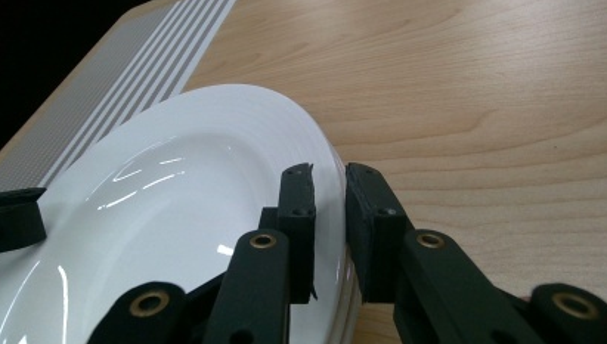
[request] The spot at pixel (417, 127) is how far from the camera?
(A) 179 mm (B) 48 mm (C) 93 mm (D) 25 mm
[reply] A
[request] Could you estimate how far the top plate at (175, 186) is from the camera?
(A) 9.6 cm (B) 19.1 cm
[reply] B
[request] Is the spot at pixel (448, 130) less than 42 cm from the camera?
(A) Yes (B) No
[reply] A
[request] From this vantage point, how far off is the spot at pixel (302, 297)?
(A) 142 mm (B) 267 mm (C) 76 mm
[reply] C
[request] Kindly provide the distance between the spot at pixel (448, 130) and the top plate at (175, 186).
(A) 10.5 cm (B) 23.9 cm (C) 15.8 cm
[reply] C
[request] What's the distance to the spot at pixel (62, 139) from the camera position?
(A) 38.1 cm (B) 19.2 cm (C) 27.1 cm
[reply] A
